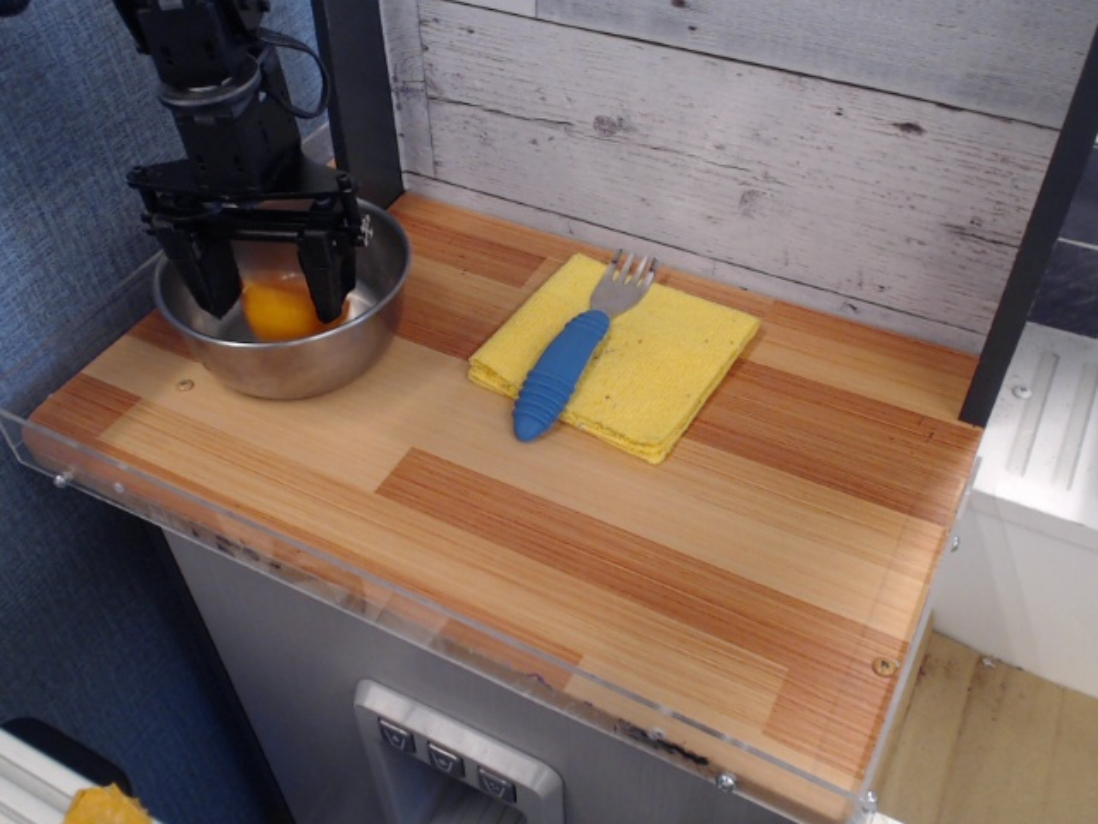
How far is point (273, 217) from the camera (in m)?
0.441
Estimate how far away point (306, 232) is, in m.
0.427
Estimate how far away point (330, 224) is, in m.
0.427
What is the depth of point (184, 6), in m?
0.368
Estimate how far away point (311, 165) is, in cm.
43.3
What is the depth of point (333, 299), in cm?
45.0
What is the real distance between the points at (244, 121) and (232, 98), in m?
0.014
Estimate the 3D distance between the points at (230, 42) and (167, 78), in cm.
2.7
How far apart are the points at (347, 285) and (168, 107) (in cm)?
11.2
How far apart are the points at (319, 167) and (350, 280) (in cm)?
5.7
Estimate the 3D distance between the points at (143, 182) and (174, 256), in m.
0.033
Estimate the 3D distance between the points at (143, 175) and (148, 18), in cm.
8.3
